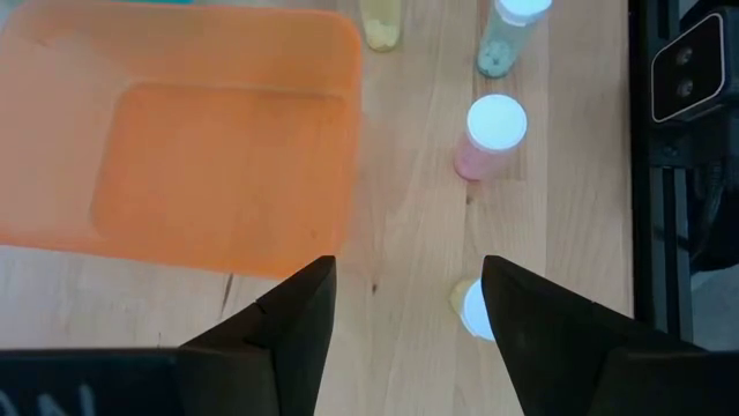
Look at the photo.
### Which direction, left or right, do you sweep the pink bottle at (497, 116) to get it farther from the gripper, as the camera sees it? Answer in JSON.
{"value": "right"}

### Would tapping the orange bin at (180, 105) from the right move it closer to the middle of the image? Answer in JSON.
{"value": "no"}

